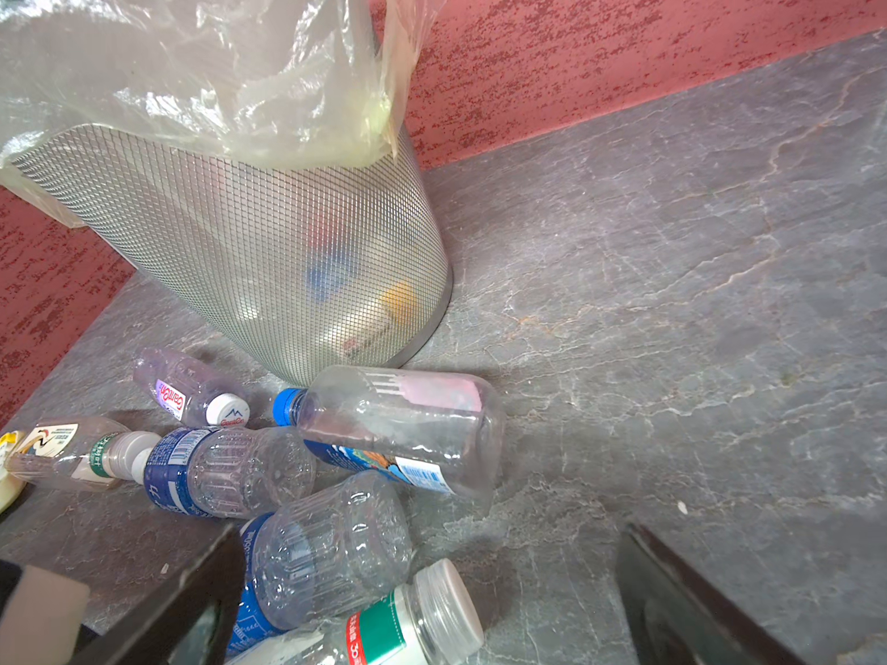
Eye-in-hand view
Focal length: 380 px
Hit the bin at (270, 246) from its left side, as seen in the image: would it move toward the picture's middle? yes
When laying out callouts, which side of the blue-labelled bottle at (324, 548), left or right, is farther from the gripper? left
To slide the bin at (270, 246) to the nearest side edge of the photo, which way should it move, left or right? left
